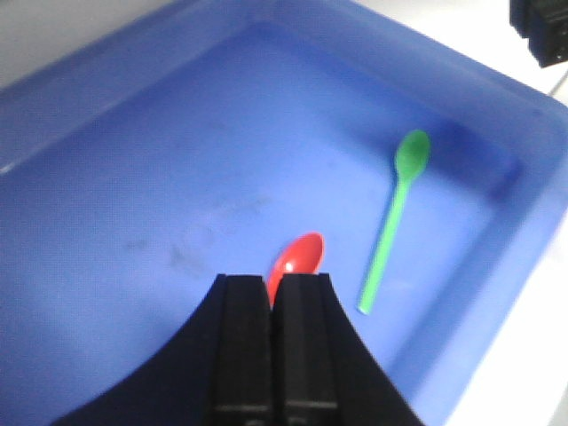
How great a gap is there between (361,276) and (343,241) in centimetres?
2.1

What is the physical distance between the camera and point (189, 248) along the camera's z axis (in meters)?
0.221

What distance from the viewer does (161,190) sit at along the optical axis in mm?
242

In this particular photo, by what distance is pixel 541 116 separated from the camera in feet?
0.811

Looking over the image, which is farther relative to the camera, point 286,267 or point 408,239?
point 408,239

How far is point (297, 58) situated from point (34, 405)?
25.7 centimetres

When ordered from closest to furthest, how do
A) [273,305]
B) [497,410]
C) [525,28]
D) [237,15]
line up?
[273,305]
[497,410]
[525,28]
[237,15]

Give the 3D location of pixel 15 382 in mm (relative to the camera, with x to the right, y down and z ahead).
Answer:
(-108, 77, 182)

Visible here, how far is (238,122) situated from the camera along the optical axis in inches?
10.79

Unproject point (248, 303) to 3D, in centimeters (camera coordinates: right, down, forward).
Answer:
(-0.6, 2.4, 10.0)

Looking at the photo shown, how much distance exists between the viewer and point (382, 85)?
0.296 metres

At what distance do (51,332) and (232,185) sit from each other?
0.113 m

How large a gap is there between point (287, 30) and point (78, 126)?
0.160 meters

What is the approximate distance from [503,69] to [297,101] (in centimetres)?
15.7

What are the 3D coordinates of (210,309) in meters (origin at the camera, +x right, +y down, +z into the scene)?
(-0.014, 0.025, 0.097)

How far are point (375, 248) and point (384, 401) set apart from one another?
0.159 meters

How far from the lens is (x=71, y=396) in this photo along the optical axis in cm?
18.0

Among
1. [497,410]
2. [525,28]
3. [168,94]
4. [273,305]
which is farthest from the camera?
[168,94]

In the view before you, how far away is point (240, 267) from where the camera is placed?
216 millimetres

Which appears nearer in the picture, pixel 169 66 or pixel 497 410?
pixel 497 410

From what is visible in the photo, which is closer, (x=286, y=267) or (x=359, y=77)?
(x=286, y=267)

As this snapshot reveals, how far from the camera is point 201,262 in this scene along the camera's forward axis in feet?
0.712

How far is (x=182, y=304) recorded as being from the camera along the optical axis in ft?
0.670
